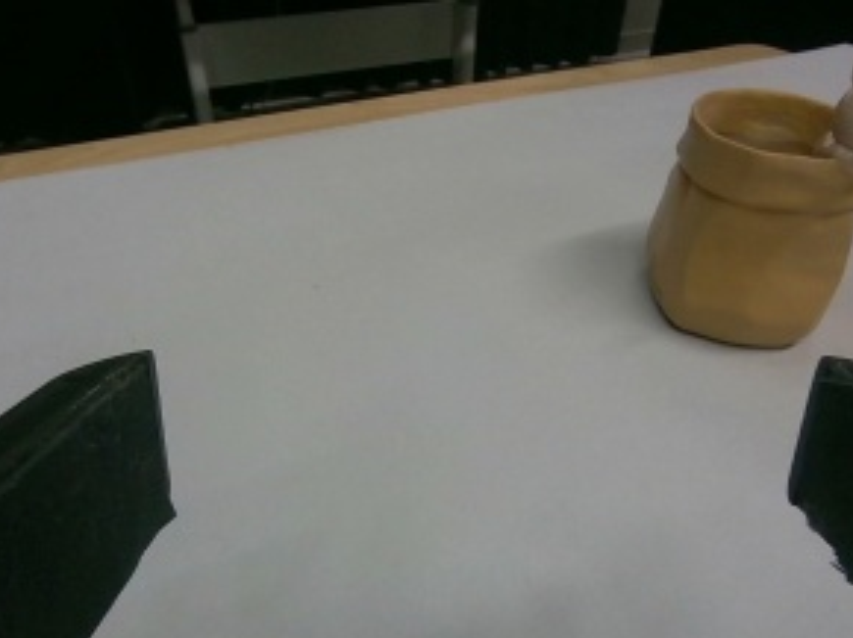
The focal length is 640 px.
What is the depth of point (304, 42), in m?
1.672
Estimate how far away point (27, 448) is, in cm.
6.3
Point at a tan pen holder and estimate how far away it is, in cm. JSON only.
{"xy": [757, 213], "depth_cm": 22.7}
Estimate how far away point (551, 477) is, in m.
0.211
